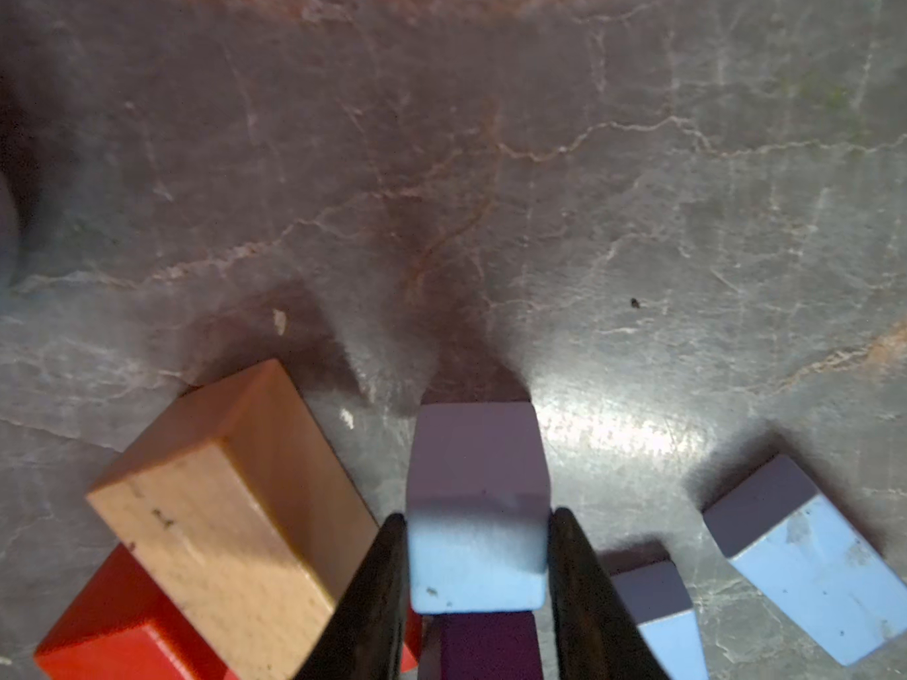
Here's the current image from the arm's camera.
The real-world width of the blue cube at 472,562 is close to 3 centimetres.
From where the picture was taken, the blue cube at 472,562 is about 9 centimetres away.
